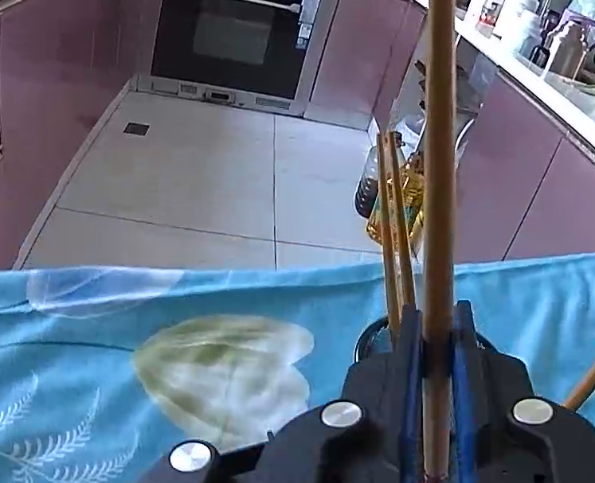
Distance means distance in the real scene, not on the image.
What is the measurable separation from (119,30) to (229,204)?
900mm

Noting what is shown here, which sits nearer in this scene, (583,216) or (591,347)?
(591,347)

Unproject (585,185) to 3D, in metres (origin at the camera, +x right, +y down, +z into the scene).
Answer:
(0.570, -0.106, 0.852)

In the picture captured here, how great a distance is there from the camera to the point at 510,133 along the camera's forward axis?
1.164 m

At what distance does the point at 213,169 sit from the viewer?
193.7 centimetres

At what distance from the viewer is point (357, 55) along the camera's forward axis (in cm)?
227.5

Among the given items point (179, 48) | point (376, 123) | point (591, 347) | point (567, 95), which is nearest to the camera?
point (591, 347)

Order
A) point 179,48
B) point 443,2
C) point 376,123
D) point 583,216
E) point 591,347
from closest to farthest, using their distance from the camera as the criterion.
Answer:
1. point 443,2
2. point 591,347
3. point 583,216
4. point 179,48
5. point 376,123

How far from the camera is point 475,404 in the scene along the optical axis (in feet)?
0.269

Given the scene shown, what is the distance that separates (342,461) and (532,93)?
1.201 metres

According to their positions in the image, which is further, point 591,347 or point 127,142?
point 127,142

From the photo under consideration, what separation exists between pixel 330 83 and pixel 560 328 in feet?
7.016

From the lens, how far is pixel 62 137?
4.872ft

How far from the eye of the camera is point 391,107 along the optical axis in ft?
7.270

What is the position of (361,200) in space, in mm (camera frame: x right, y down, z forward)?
(245, -156, 1877)

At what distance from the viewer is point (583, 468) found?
60 mm

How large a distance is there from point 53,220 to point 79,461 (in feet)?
4.636

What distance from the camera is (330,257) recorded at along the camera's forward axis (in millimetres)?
1663

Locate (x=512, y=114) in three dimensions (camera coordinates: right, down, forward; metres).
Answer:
(0.558, -0.336, 1.170)

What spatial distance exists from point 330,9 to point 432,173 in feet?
7.505

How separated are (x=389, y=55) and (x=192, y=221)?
1327 millimetres

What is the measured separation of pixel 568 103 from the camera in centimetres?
90.3

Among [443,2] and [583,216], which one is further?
[583,216]
